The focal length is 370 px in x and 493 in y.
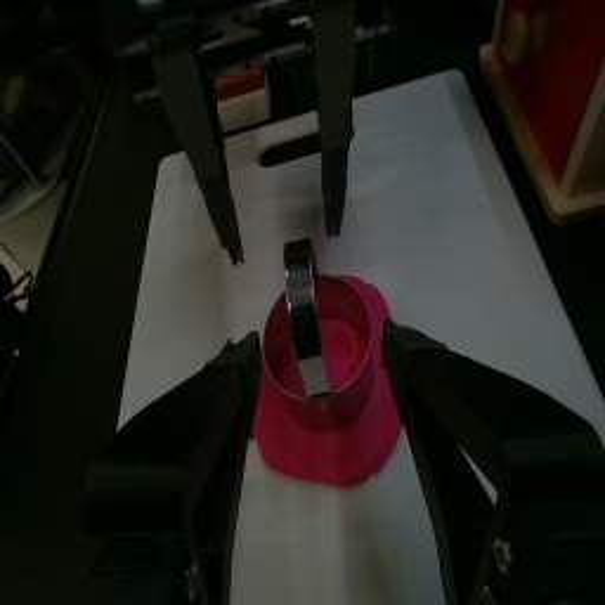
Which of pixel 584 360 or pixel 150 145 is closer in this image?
pixel 584 360

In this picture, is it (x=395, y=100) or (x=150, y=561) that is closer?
(x=150, y=561)

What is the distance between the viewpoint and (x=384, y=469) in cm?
19.8

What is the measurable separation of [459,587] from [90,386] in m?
0.263

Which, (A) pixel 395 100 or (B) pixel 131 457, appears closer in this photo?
(B) pixel 131 457

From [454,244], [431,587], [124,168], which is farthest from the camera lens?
[124,168]

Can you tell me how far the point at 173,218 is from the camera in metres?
0.336

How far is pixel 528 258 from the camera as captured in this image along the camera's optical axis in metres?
0.235

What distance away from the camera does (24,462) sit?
0.256m

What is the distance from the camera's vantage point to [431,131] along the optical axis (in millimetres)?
311

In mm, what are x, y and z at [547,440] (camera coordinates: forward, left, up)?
(71, -48, -20)

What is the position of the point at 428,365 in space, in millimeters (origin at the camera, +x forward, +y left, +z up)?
(103, -36, -13)

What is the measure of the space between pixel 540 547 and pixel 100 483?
0.269 feet

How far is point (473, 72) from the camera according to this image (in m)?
0.335

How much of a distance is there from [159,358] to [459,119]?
281mm

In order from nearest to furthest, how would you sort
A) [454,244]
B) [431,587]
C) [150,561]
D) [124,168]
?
[150,561] < [431,587] < [454,244] < [124,168]

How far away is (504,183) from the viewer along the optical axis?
26.8cm

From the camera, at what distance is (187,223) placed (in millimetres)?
329

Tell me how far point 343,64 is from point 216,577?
16.5cm

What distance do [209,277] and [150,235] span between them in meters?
0.081

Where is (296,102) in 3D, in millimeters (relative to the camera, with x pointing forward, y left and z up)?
(375, 4, 153)

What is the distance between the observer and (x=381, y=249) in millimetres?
266

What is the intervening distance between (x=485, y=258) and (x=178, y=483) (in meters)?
0.230
